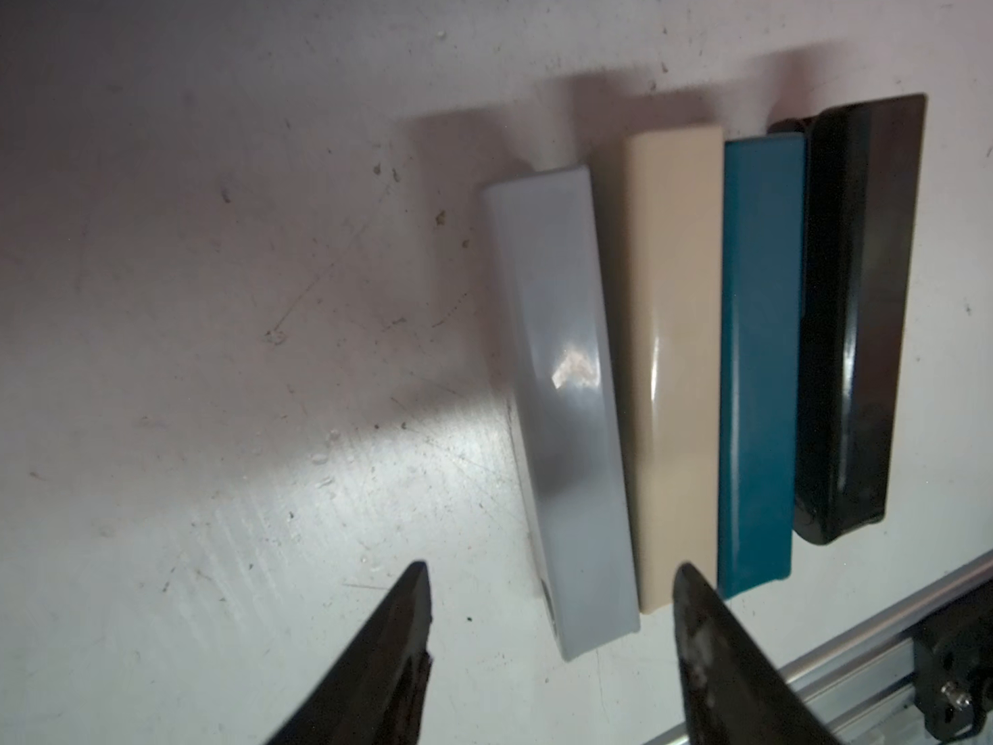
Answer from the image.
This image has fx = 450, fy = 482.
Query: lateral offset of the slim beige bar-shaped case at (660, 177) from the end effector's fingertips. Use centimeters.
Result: 2.8 centimeters right or so.
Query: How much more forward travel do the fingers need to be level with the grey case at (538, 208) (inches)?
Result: It's 1.7 inches.
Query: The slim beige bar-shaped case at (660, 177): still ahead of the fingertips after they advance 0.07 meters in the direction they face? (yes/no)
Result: No.
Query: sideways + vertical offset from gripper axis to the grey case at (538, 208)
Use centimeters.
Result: Move the gripper 0.2 centimeters left and 6.5 centimeters up.
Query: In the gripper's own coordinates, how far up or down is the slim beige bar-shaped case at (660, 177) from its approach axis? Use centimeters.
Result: Move 7.0 centimeters up.
